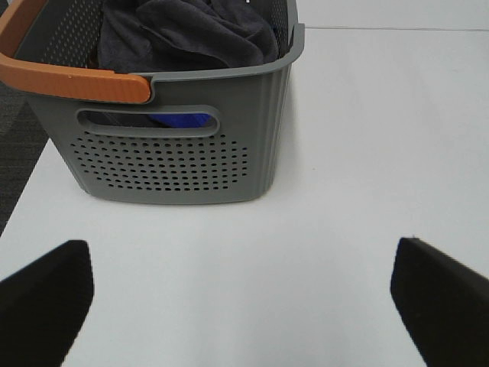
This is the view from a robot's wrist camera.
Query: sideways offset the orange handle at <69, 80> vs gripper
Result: left by 12.8cm
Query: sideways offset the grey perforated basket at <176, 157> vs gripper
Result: left by 6.0cm
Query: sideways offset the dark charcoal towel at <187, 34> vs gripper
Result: left by 6.8cm
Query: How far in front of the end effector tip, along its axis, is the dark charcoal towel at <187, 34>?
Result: 43.3cm
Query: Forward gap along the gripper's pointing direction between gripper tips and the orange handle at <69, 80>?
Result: 19.2cm
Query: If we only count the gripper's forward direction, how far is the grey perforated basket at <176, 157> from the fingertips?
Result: 24.1cm
